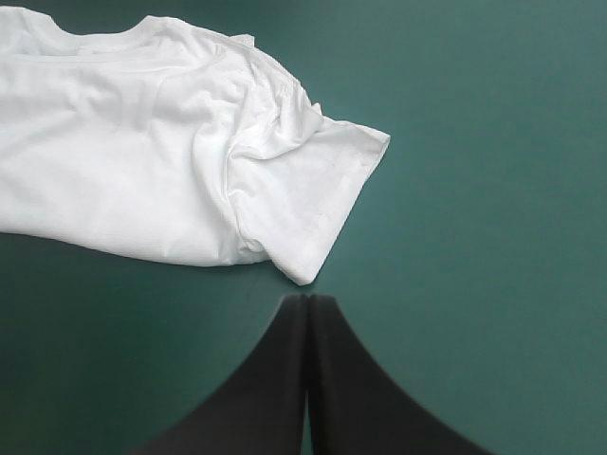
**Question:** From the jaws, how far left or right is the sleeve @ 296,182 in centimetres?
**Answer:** 0.9 left

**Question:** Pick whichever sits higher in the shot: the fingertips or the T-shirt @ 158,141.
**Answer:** the T-shirt @ 158,141

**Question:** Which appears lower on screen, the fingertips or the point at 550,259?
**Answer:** the fingertips

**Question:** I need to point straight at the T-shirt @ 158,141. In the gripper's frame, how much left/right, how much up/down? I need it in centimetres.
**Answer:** 15.0 left / 3.6 down

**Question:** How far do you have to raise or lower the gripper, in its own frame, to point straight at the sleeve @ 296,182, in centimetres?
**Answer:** 7.0 down

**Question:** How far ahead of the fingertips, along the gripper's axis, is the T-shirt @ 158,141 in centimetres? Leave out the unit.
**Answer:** 37.2

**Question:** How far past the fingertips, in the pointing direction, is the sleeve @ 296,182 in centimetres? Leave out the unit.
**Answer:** 34.1

